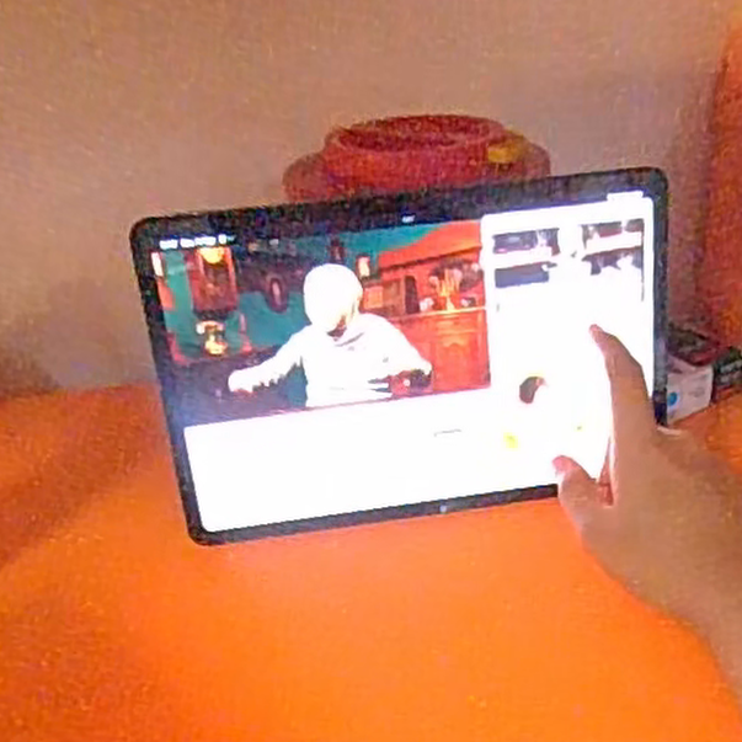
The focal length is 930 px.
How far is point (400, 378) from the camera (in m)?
0.45
